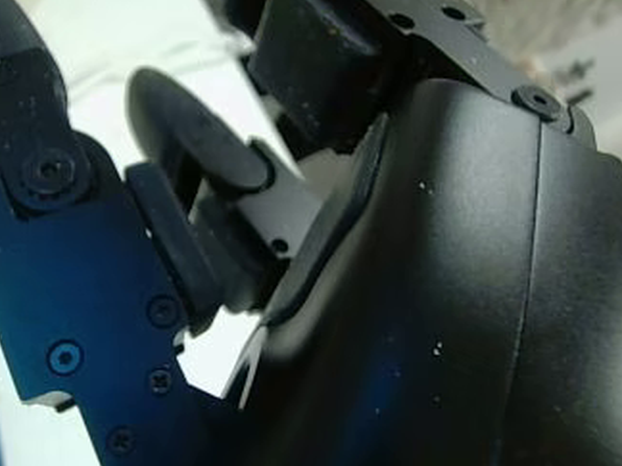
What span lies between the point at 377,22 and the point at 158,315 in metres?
0.054

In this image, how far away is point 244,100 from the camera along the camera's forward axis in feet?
1.836

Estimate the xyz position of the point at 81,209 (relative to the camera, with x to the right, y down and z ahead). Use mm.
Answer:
(-31, -3, 74)

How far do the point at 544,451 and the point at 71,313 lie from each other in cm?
5.4

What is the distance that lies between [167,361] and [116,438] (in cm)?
1.1

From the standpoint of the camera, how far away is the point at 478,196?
68 mm

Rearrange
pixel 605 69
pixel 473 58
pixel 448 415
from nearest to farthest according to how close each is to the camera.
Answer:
pixel 448 415 → pixel 473 58 → pixel 605 69

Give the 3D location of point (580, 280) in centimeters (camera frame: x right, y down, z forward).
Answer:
(2.9, 0.5, 6.7)

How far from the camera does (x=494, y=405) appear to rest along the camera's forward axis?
0.058 m

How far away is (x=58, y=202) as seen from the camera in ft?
0.239

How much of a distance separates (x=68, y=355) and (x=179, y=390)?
0.014m

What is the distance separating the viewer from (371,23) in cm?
8.9

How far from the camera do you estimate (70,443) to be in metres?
0.268

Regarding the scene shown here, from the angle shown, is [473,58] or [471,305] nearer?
[471,305]

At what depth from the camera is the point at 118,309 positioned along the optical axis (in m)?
0.071

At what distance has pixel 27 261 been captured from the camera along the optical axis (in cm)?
7.0

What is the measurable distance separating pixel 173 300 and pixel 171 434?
16mm

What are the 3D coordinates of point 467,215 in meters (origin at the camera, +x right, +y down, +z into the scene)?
(0.017, -0.002, 0.066)

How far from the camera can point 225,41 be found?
1.869ft

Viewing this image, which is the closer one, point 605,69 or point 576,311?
point 576,311

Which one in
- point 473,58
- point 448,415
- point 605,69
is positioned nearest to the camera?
point 448,415

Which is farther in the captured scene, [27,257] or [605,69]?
[605,69]
